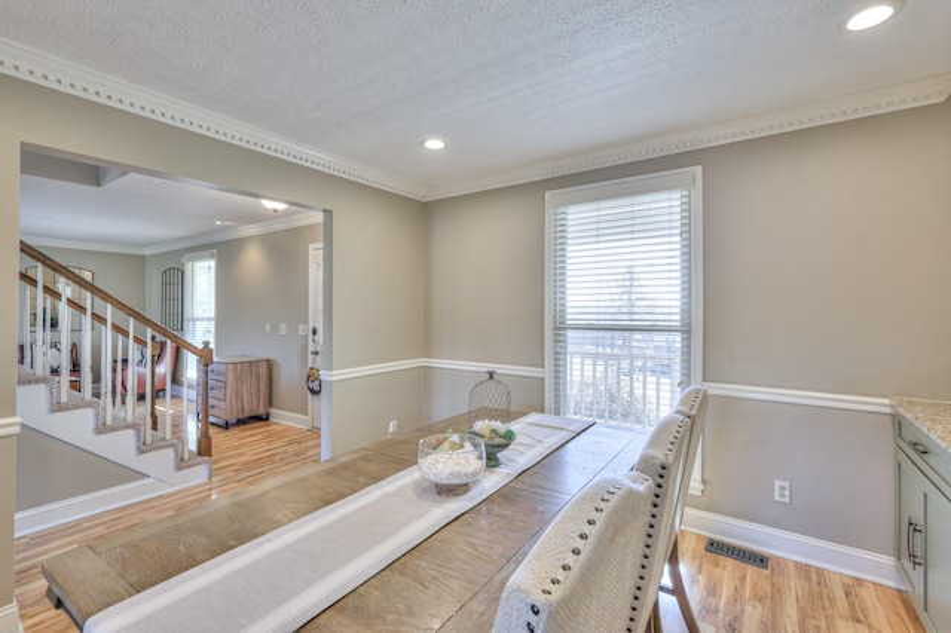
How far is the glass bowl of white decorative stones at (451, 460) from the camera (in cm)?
142.1
